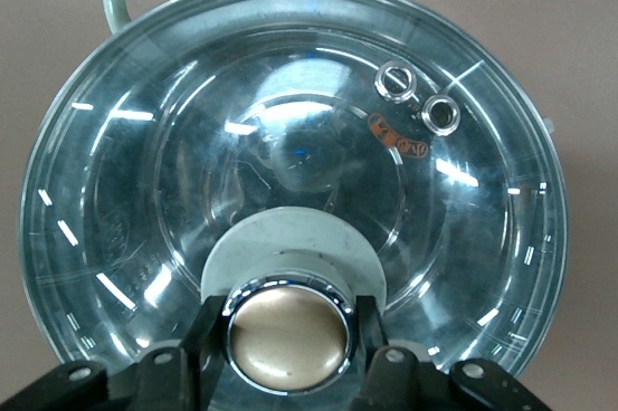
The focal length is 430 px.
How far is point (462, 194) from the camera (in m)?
0.209
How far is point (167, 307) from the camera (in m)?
0.218
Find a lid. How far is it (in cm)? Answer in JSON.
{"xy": [292, 172], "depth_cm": 20.5}
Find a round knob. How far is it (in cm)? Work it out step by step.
Position in the image: (290, 343)
Opposite edges: (228, 335), (348, 340)
Span in the image = √((348 − 228)² + (340 − 335)²) = 120 px
Actual span ≈ 3.8 cm
Distance = focal length × actual span / span in the image = 430 × 3.8 / 120 = 13.6 cm
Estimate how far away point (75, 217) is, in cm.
20.0
